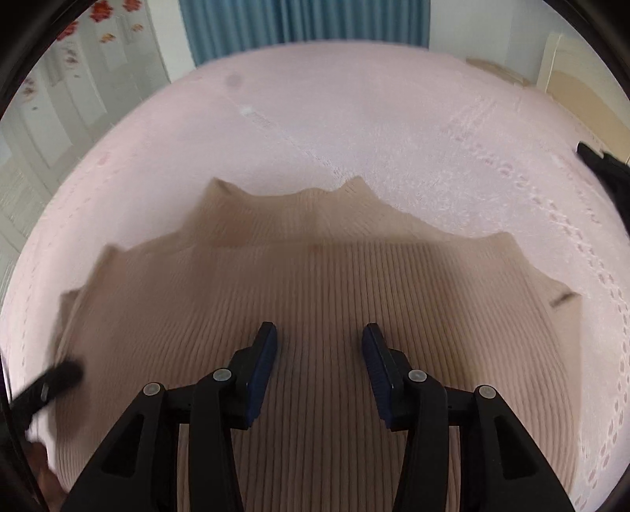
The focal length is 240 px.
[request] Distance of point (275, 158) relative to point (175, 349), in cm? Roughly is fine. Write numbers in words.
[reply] Nineteen centimetres
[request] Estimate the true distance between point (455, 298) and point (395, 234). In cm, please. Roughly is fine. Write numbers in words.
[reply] Five centimetres
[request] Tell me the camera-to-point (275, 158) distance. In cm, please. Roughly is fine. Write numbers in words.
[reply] Twenty-two centimetres
